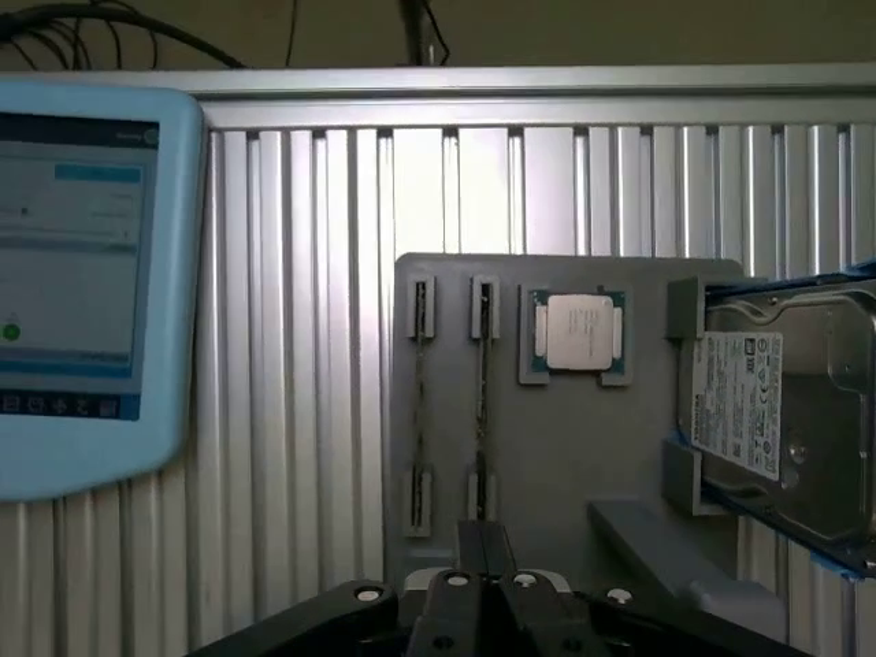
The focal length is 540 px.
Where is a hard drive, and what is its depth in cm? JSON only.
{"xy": [776, 407], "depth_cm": 22.2}
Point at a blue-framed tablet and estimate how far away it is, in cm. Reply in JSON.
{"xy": [101, 163], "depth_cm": 29.6}
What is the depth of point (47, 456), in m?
0.286
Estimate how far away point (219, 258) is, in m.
0.328
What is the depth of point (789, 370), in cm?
21.5
